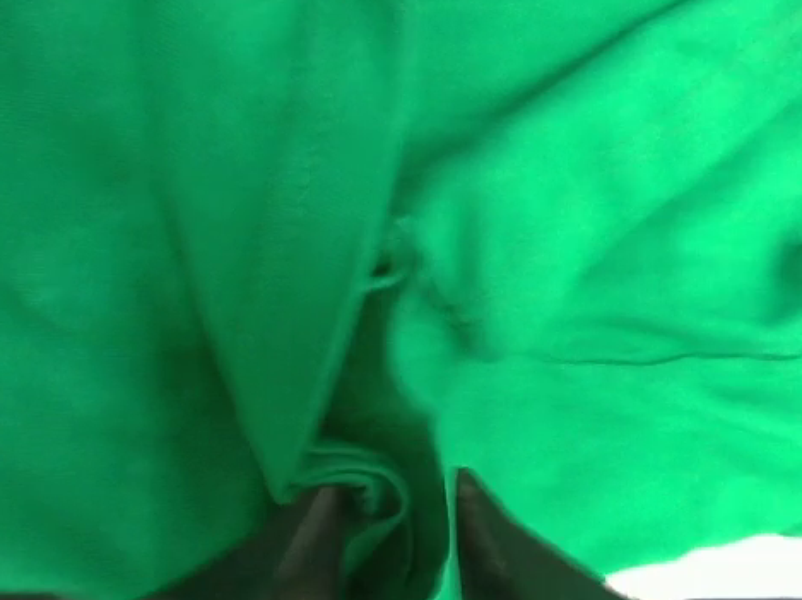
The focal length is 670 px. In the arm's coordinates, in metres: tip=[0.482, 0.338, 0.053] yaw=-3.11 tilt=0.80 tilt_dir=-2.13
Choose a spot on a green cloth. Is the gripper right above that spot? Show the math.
Green cloth: at (216, 245)
Spot straight below the gripper: (394, 480)
Offset right in the image ≈ -0.033 m
Offset up in the image ≈ 0.051 m
Image right, in the arm's axes = (cos(yaw), sin(yaw)) = (cos(-3.11), sin(-3.11)) = (-1.000, -0.032)
Image up, in the arm's axes = (-sin(yaw), cos(yaw)) = (0.032, -1.000)
Move = offset right × image right + offset up × image up = -0.033 × (-1.000, -0.032) + 0.051 × (0.032, -1.000) = (0.035, -0.050) m
New position = tip + move = (0.482, 0.338) + (0.035, -0.050) = (0.517, 0.288) m
Length of the move = √(0.035² + (-0.050)²) = 0.061 m
Lined up (within 0.02 m)? 0.061 ≥ 0.02, so no
